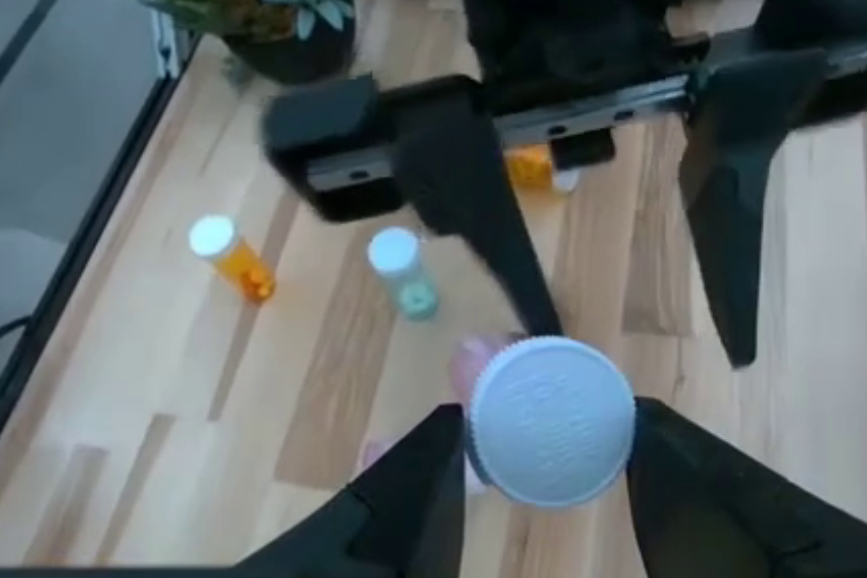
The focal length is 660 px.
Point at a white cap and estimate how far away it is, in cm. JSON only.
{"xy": [554, 408], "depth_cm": 9.6}
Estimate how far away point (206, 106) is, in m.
0.503
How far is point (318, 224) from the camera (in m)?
0.438
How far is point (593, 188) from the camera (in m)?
0.417
